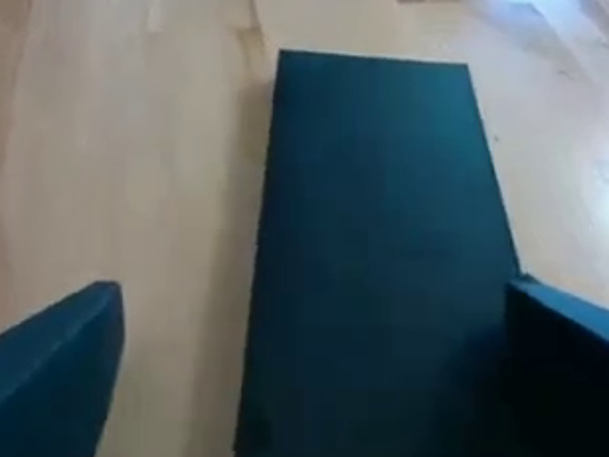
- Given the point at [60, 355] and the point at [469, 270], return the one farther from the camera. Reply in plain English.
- Between the point at [60, 355] and the point at [469, 270], the more distant from the lens is the point at [469, 270].
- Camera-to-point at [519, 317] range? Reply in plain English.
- The distance between the camera and the point at [519, 317] comes out to 4.1 in.
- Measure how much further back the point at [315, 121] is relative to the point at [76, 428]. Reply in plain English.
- Behind the point at [76, 428], at a greater camera distance, sits the point at [315, 121], by 3.0 in.
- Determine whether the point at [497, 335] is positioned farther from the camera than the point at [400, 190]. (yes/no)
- No.
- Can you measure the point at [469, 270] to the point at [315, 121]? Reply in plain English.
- A string stretched from the point at [469, 270] to the point at [315, 121] would measure 2.2 in.
